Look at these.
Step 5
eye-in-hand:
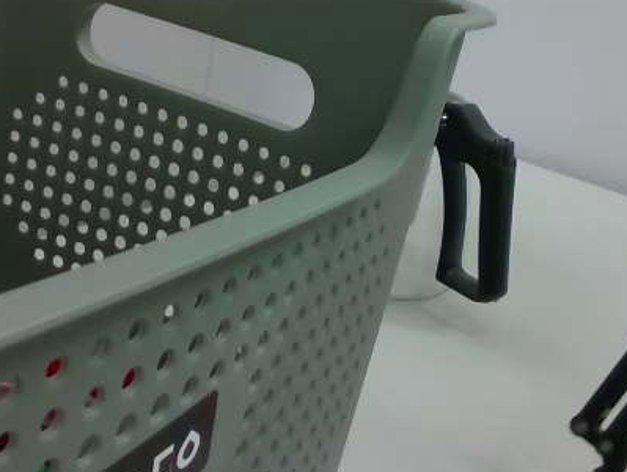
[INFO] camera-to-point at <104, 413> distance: 177 millimetres
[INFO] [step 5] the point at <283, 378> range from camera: 251 millimetres
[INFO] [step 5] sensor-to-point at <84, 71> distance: 406 millimetres
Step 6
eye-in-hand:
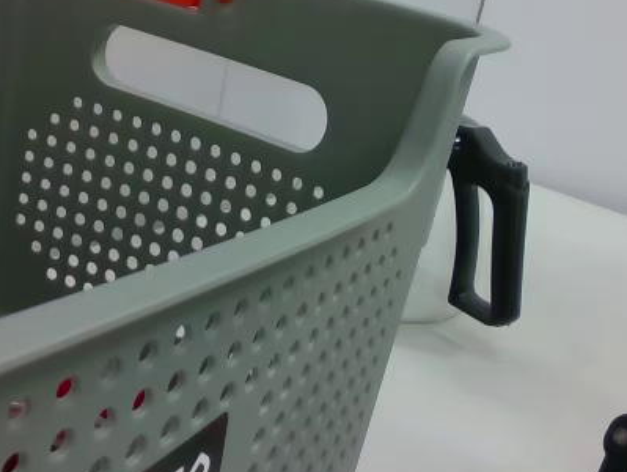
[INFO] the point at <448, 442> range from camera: 446 millimetres
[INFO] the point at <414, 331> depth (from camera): 551 millimetres
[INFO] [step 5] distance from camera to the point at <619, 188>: 896 millimetres
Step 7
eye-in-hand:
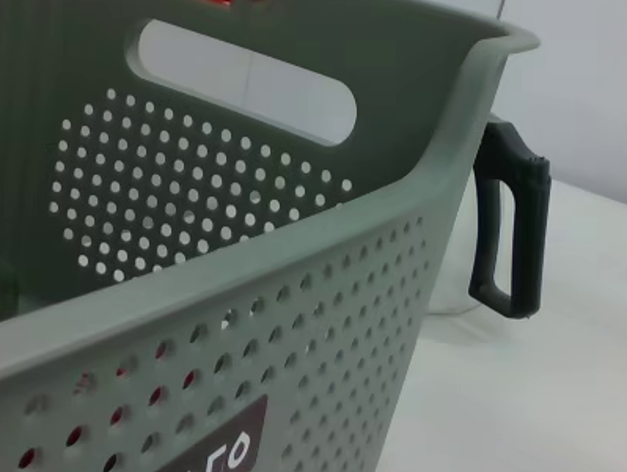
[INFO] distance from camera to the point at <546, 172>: 513 millimetres
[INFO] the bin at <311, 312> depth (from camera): 231 millimetres
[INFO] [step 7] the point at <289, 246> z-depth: 196 millimetres
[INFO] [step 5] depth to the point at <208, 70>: 644 millimetres
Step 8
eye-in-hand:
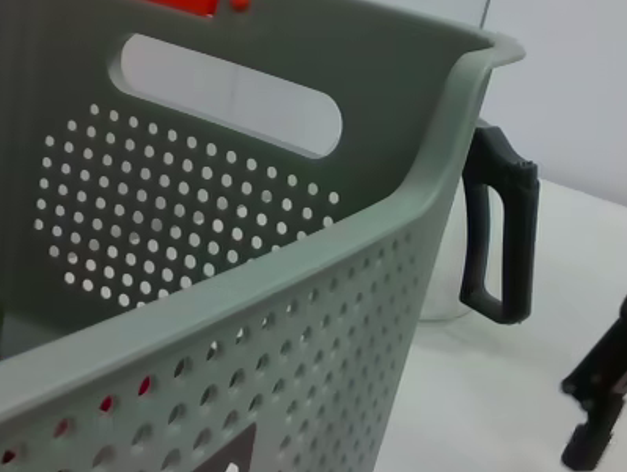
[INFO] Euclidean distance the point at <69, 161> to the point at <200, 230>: 71 millimetres
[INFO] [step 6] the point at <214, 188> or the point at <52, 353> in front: The point at <52, 353>
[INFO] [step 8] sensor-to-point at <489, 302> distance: 539 millimetres
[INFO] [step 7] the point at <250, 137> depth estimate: 398 millimetres
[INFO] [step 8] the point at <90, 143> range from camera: 422 millimetres
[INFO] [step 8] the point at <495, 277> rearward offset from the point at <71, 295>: 144 millimetres
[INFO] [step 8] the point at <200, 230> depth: 408 millimetres
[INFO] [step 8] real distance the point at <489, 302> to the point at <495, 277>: 52 millimetres
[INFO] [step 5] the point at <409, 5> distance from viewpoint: 326 millimetres
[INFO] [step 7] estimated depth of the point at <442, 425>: 456 millimetres
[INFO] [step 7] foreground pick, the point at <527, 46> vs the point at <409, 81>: The point at <527, 46>
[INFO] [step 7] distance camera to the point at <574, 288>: 659 millimetres
